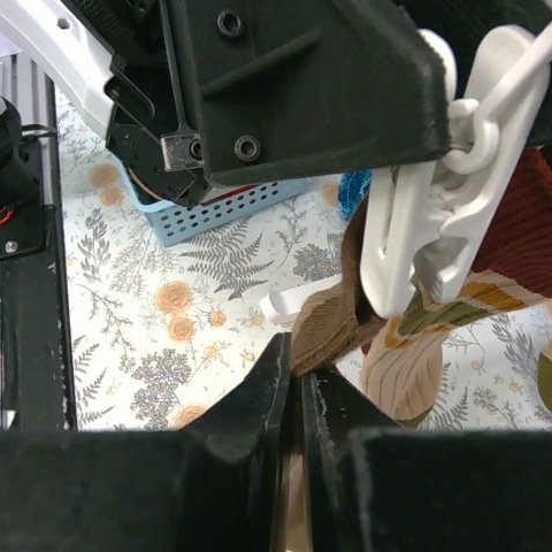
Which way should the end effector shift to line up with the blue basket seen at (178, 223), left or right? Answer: The answer is left.
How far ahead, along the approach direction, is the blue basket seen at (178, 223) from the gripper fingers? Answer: 32.8 centimeters from the fingertips.
